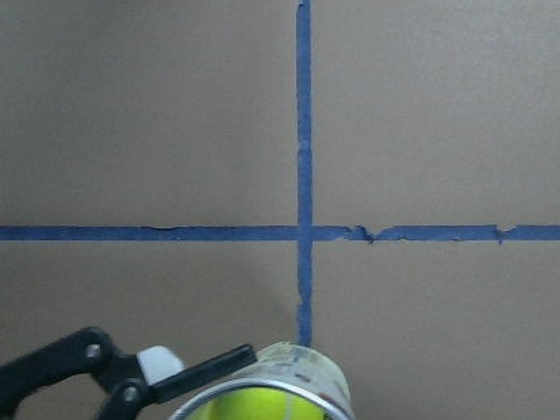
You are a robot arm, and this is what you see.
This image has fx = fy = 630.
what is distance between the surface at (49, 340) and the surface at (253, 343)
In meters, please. Around 0.140 m.
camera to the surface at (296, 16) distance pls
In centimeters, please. Around 44.3 cm.
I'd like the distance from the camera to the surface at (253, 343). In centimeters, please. Around 41.1 cm.
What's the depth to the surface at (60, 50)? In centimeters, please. Around 45.4 cm.
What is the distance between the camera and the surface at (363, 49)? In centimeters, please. Around 43.5 cm.
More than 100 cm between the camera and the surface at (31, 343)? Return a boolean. False
